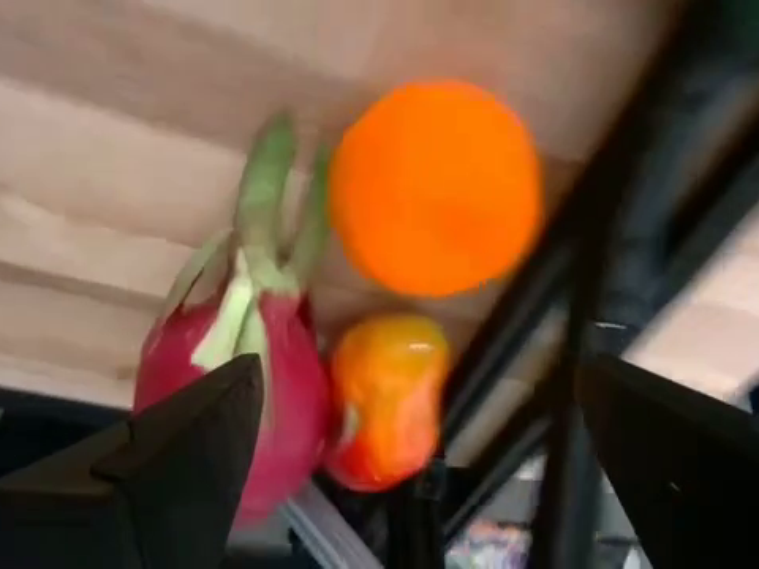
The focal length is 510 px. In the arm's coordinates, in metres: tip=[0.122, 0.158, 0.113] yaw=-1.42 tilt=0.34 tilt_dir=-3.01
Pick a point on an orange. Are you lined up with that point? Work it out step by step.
Orange: pixel (435, 187)
Spot straight below the gripper: (411, 178)
Gap right in the picture ≈ 0.009 m
Gap up in the picture ≈ -0.003 m
Picture right, in the arm's axes = (cos(yaw), sin(yaw)) = (cos(-1.42), sin(-1.42)) = (0.150, -0.989)
Picture up, in the arm's axes = (-sin(yaw), cos(yaw)) = (0.989, 0.150)
Move = gap right * picture right + gap up * picture up = 0.009 * (0.150, -0.989) + (-0.003) * (0.989, 0.150) = (-0.002, -0.009) m
New position = tip + move = (0.122, 0.158) + (-0.002, -0.009) = (0.120, 0.149) m
Length of the move = sqrt((-0.002)^2 + (-0.009)^2) = 0.009 m
Lined up (within 0.02 m)? 0.009 < 0.02, so yes
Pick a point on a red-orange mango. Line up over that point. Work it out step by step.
Red-orange mango: pixel (385, 400)
Spot straight below the gripper: (411, 178)
Gap right in the picture ≈ -0.008 m
Gap up in the picture ≈ -0.114 m
Picture right, in the arm's axes = (cos(yaw), sin(yaw)) = (cos(-1.42), sin(-1.42)) = (0.150, -0.989)
Picture up, in the arm's axes = (-sin(yaw), cos(yaw)) = (0.989, 0.150)
Move = gap right * picture right + gap up * picture up = -0.008 * (0.150, -0.989) + (-0.114) * (0.989, 0.150) = (-0.114, -0.009) m
New position = tip + move = (0.122, 0.158) + (-0.114, -0.009) = (0.008, 0.149) m
Length of the move = sqrt((-0.114)^2 + (-0.009)^2) = 0.114 m
Lined up before moving (within 0.02 m)? 0.114 >= 0.02, so no
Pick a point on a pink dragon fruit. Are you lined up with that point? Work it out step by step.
Pink dragon fruit: pixel (293, 389)
Spot straight below the gripper: (411, 178)
Gap right in the picture ≈ -0.047 m
Gap up in the picture ≈ -0.089 m
Picture right, in the arm's axes = (cos(yaw), sin(yaw)) = (cos(-1.42), sin(-1.42)) = (0.150, -0.989)
Picture up, in the arm's axes = (-sin(yaw), cos(yaw)) = (0.989, 0.150)
Move = gap right * picture right + gap up * picture up = -0.047 * (0.150, -0.989) + (-0.089) * (0.989, 0.150) = (-0.095, 0.033) m
New position = tip + move = (0.122, 0.158) + (-0.095, 0.033) = (0.027, 0.191) m
Length of the move = sqrt((-0.095)^2 + 0.033^2) = 0.101 m
Lined up (within 0.02 m)? 0.101 >= 0.02, so no
